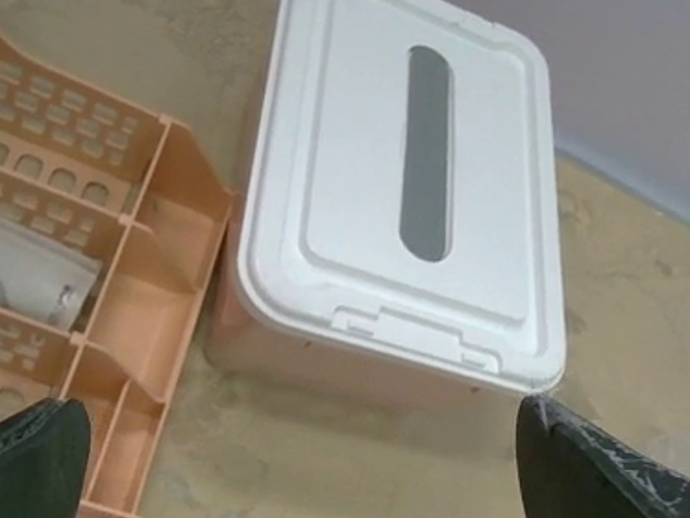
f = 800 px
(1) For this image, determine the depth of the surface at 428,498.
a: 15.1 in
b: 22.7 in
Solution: b: 22.7 in
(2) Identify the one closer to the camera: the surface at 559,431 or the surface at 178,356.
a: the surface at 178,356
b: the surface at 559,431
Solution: b: the surface at 559,431
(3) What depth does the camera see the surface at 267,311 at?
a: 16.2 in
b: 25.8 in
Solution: a: 16.2 in
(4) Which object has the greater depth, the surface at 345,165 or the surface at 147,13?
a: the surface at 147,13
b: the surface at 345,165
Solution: a: the surface at 147,13
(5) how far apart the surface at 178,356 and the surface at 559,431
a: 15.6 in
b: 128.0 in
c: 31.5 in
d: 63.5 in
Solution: a: 15.6 in
